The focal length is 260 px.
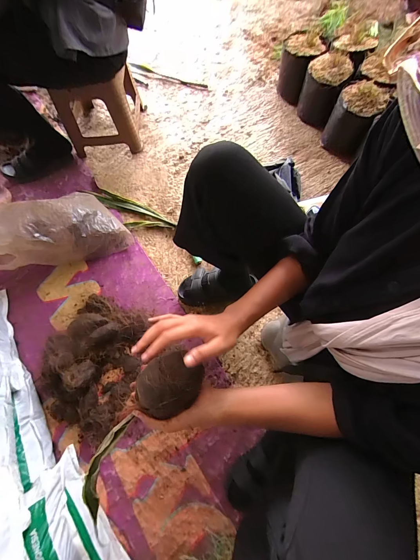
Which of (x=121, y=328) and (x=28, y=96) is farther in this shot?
(x=28, y=96)

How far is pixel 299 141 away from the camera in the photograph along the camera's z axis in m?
0.968

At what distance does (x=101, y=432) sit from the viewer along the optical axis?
64.5cm

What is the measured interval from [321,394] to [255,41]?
1469 millimetres

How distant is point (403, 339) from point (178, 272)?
64.5cm

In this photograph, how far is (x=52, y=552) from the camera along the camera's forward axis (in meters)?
0.461

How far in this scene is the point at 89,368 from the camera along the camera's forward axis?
0.662 meters

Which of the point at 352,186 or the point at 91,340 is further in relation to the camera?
the point at 91,340

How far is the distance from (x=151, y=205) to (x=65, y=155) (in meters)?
0.464

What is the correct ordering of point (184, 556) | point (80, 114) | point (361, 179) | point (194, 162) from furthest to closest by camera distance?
point (80, 114), point (184, 556), point (194, 162), point (361, 179)

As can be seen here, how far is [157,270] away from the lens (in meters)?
0.814

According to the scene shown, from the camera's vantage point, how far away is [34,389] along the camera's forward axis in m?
0.680

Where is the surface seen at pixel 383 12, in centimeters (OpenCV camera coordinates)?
(79.2, -121.9, 116.8)

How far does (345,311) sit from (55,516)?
654mm

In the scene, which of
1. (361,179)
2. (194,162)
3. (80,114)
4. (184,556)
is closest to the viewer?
(361,179)

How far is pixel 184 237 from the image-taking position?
0.567 m

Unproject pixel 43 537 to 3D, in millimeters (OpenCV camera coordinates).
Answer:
(-304, 471, 467)

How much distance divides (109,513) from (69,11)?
123.3 cm

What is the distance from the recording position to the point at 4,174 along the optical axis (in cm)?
91.5

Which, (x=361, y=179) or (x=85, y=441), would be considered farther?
(x=85, y=441)

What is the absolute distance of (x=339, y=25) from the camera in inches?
43.65

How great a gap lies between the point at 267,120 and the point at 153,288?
79.8 centimetres

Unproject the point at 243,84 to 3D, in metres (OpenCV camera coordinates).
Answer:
(0.142, -0.821, 1.076)
